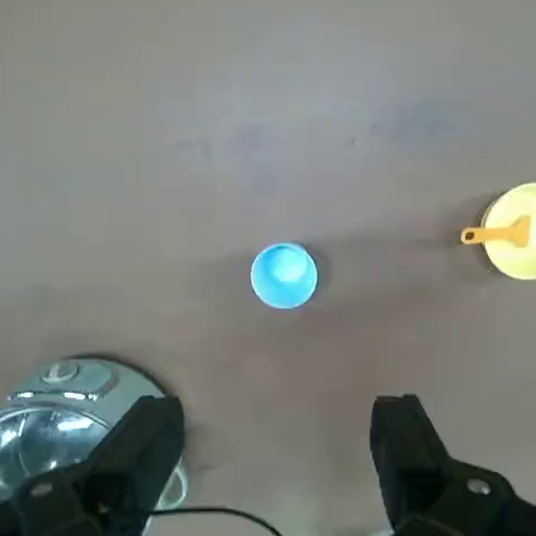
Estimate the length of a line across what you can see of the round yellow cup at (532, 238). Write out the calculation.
Physical size ~ 11.8 cm
Edge pixels: (532, 183), (532, 279)
Size in the image = 279 - 183 = 96 px
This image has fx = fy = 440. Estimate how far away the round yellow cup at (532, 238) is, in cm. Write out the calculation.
Depth = focal length * physical size / size in the image = 440 * 11.8 / 96 = 54.1 cm
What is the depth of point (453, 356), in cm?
61.7
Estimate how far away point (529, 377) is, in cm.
62.3
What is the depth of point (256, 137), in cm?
55.5
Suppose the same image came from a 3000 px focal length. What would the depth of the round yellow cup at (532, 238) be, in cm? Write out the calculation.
Depth = focal length * physical size / size in the image = 3000 * 11.8 / 96 = 368.8 cm
